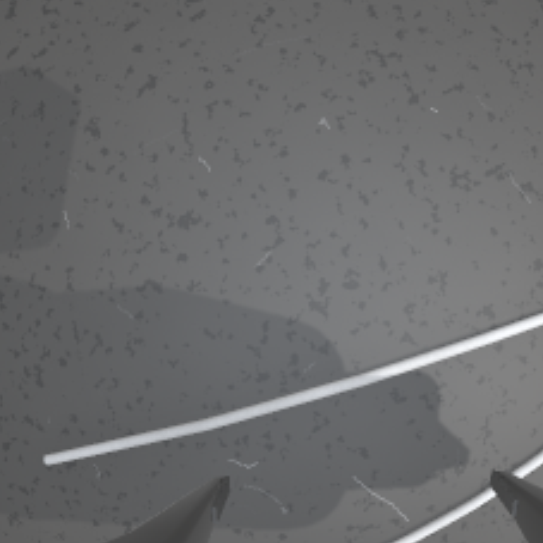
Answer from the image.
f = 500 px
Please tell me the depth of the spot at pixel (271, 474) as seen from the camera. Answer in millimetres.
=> I'd say 132 millimetres.
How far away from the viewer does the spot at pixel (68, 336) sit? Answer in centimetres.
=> 13.7 centimetres, roughly.
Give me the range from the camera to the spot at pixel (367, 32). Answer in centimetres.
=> Roughly 13.2 centimetres.
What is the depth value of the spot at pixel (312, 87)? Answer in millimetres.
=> Roughly 133 millimetres from the viewpoint.
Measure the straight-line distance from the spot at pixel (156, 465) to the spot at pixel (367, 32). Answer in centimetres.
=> It's about 13.8 centimetres.
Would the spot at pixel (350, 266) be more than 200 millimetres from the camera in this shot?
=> No.
